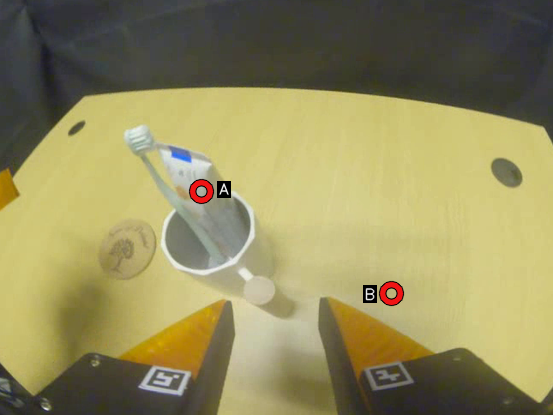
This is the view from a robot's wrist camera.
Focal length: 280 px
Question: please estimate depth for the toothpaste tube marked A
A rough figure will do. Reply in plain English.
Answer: The camera is 0.19 m from the toothpaste tube marked A.

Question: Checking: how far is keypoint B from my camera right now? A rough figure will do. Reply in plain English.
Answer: The depth is 0.25 m.

